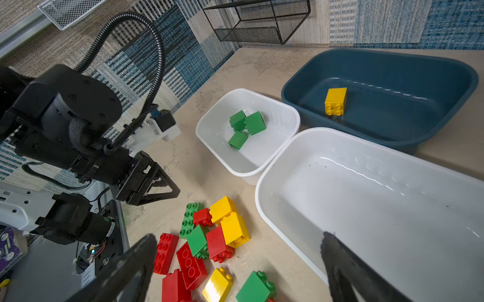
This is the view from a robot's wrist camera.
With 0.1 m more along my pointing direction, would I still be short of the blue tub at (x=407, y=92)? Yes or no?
Yes

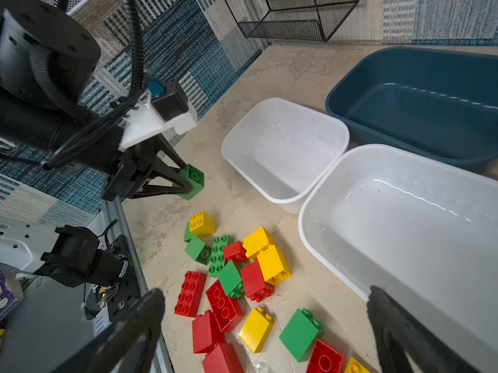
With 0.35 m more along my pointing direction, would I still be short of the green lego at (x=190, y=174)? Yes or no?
No

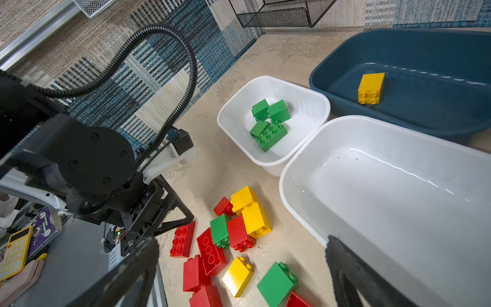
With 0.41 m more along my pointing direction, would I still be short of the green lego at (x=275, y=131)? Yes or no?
No

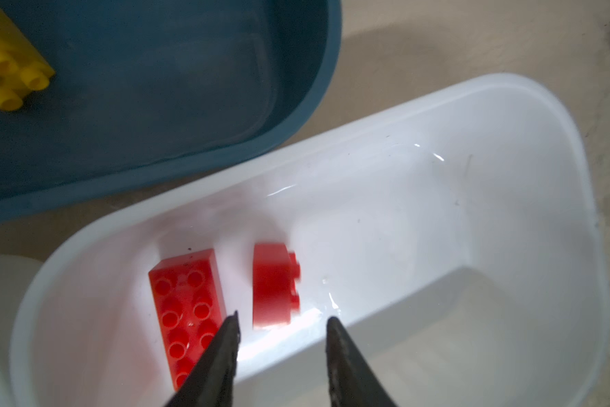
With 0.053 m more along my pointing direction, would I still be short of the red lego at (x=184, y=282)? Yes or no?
No

